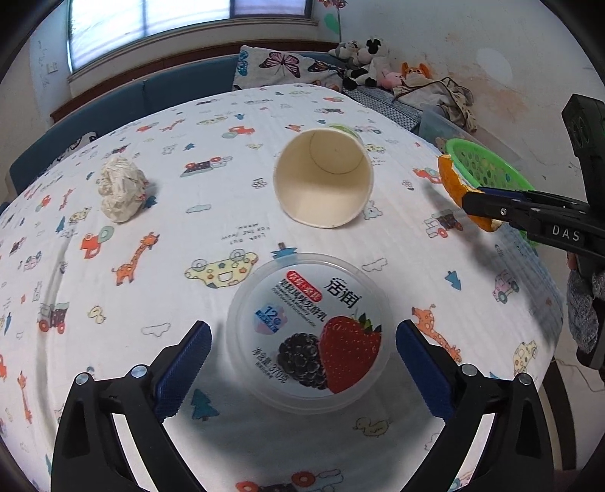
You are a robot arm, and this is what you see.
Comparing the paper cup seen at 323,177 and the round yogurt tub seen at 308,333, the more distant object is the paper cup.
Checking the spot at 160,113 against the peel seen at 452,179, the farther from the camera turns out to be the spot at 160,113.
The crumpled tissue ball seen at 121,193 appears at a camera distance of 14.3 cm.
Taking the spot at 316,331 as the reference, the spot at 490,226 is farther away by 3.1 cm.
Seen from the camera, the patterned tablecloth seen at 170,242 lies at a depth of 16.0 cm.
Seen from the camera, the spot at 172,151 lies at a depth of 24.5 cm.
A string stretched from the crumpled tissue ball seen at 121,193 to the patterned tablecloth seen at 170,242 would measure 6.4 cm.
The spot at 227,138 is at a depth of 26.2 cm.
